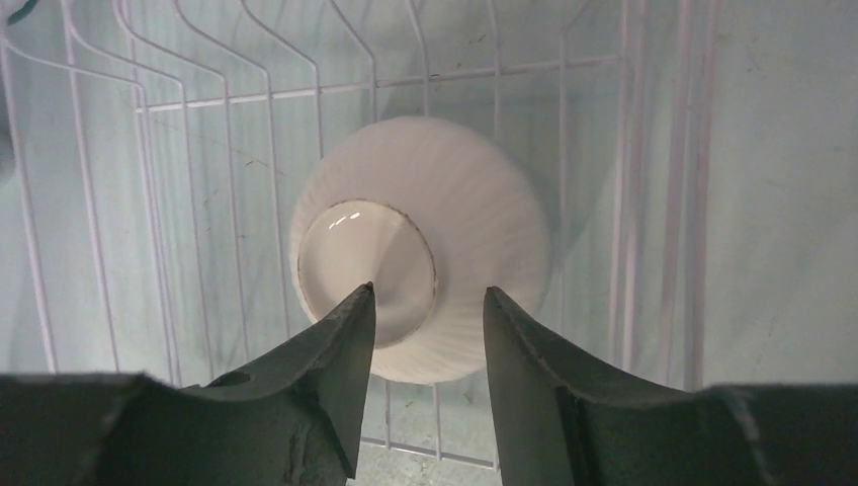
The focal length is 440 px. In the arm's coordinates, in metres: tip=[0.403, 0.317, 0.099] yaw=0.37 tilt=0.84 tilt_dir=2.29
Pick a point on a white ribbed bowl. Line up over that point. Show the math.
White ribbed bowl: at (445, 201)
Spot straight below the gripper: (428, 292)
Error right in the picture ≈ 0.003 m
Error up in the picture ≈ 0.031 m
Picture right, in the arm's axes = (cos(yaw), sin(yaw)) = (cos(0.37), sin(0.37)) = (0.932, 0.362)
Picture up, in the arm's axes = (-sin(yaw), cos(yaw)) = (-0.362, 0.932)
Move = error right × picture right + error up × picture up = 0.003 × (0.932, 0.362) + 0.031 × (-0.362, 0.932) = (-0.008, 0.030) m
New position = tip + move = (0.403, 0.317) + (-0.008, 0.030) = (0.395, 0.347) m
Distance to move = √((-0.008)² + 0.030²) = 0.031 m
Lined up before moving (within 0.02 m)? 0.031 ≥ 0.02, so no
